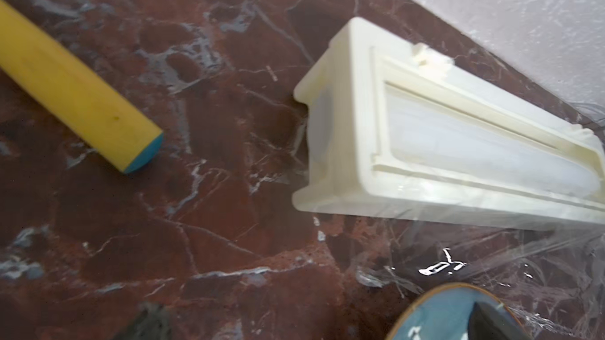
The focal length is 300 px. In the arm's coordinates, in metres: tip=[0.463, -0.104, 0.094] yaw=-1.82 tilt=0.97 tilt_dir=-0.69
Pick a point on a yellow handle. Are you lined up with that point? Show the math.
Yellow handle: at (44, 68)
Spot straight below the gripper: (234, 301)
Error right in the picture ≈ -0.098 m
Error up in the picture ≈ 0.086 m
Picture right, in the arm's axes = (cos(yaw), sin(yaw)) = (cos(-1.82), sin(-1.82)) = (-0.247, -0.969)
Picture up, in the arm's axes = (-sin(yaw), cos(yaw)) = (0.969, -0.247)
Move = error right * picture right + error up * picture up = -0.098 * (-0.247, -0.969) + 0.086 * (0.969, -0.247) = (0.108, 0.074) m
New position = tip + move = (0.463, -0.104) + (0.108, 0.074) = (0.571, -0.030) m
Distance to move = sqrt(0.108^2 + 0.074^2) = 0.131 m
Lined up (within 0.02 m)? 0.131 >= 0.02, so no
